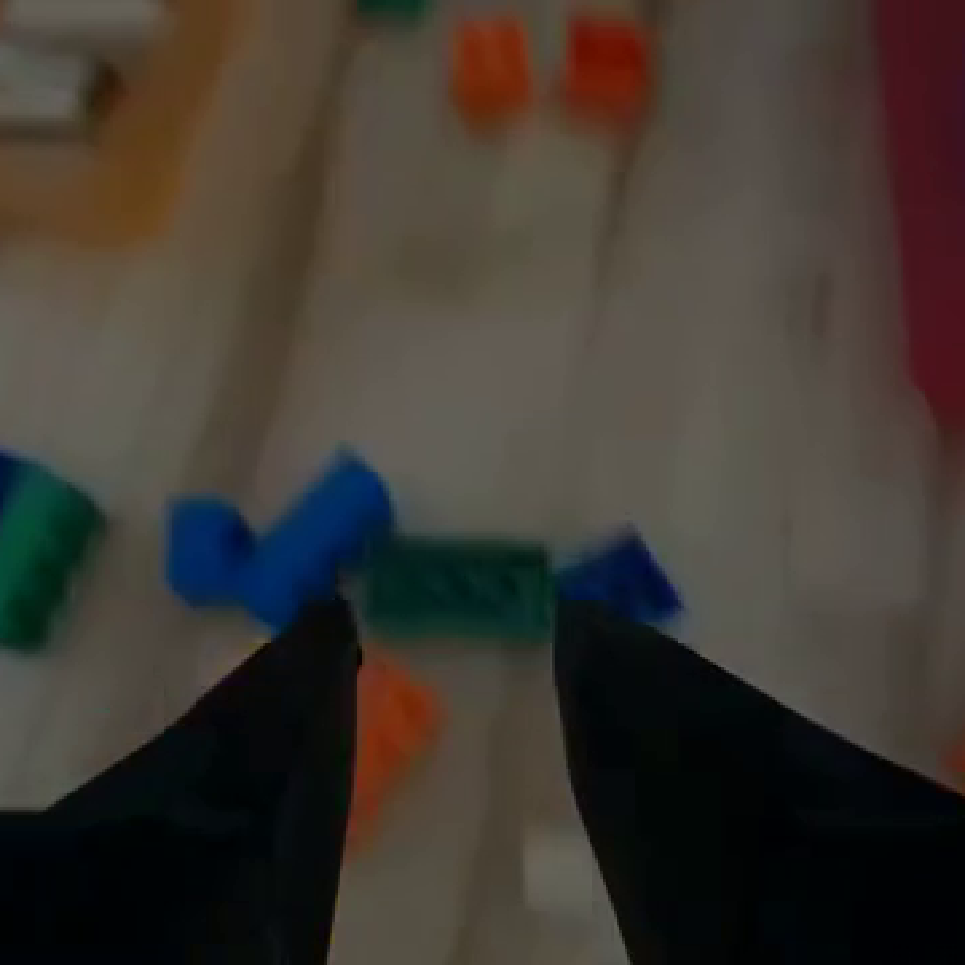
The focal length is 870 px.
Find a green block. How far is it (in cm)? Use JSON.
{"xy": [459, 585], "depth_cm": 30.0}
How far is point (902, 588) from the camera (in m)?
0.305
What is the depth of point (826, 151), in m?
0.363
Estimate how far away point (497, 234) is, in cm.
36.5
